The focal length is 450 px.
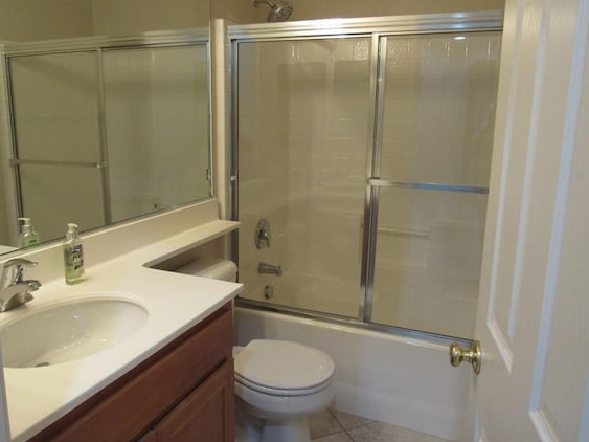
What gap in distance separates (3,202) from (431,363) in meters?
1.84

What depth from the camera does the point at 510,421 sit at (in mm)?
743

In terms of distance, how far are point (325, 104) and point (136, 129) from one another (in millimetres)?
1308

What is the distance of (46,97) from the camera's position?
1562 millimetres

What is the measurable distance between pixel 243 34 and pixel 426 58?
107 centimetres

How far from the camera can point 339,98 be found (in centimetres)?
286

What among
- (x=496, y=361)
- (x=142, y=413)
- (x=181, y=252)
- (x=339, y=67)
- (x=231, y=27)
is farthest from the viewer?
(x=339, y=67)

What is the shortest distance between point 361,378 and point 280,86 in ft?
5.78

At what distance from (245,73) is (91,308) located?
159 cm

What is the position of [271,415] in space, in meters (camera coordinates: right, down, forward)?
(-0.09, 0.75, 1.76)

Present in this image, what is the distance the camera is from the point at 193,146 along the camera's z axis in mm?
2291

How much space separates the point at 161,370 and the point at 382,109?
1.89 m

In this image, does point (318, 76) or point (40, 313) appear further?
point (318, 76)

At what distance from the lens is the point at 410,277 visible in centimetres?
290

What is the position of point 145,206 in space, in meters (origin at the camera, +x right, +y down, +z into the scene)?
(-0.65, -0.06, 1.97)

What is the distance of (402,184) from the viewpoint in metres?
2.39

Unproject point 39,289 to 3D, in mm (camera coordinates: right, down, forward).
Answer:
(-778, 209, 1377)

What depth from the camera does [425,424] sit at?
7.02 feet

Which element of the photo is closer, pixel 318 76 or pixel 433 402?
pixel 433 402

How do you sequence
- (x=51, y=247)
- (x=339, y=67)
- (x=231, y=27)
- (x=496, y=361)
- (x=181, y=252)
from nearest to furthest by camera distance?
(x=496, y=361) < (x=51, y=247) < (x=181, y=252) < (x=231, y=27) < (x=339, y=67)

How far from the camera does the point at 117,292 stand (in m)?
1.37

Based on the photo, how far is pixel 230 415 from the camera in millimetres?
1497

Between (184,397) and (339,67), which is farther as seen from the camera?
(339,67)
